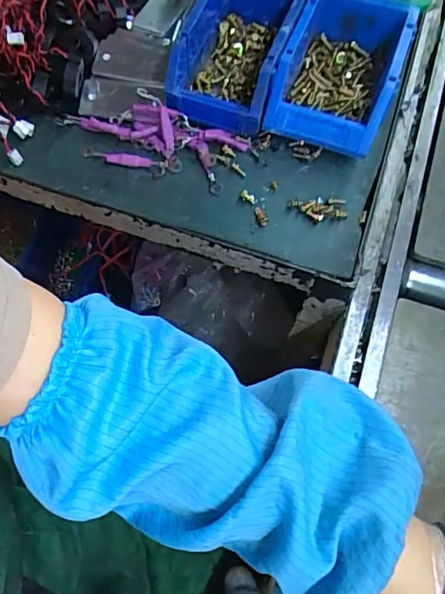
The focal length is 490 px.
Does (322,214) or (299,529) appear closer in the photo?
(299,529)

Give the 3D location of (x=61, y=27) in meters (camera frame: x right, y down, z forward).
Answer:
(-0.169, -0.282, 0.518)

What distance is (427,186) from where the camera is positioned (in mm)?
538

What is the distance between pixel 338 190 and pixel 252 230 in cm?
9.6

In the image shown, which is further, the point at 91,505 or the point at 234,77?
the point at 234,77

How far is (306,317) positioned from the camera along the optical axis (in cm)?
52.3

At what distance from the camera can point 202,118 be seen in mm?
504

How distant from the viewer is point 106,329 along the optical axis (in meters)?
0.25

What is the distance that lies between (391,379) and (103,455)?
0.939ft

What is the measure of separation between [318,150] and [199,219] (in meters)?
0.14

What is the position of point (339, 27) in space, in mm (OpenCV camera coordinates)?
(129, -298, 570)

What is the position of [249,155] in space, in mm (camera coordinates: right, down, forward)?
(27, -144, 513)

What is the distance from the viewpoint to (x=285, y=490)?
0.799 ft

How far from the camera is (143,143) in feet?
1.66

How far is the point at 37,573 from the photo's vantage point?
14.32 inches

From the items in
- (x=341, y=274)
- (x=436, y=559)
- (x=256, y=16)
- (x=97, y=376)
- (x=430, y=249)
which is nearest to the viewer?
(x=97, y=376)

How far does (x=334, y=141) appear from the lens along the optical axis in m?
0.50

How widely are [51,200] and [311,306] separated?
28.4cm

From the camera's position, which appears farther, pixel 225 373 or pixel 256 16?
pixel 256 16

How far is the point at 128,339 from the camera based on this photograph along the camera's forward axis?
0.846ft

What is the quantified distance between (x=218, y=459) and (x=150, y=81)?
40.6cm

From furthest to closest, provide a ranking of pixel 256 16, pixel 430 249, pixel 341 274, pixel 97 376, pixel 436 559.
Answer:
pixel 256 16 > pixel 430 249 > pixel 341 274 > pixel 436 559 > pixel 97 376

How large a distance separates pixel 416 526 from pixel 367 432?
0.06 meters
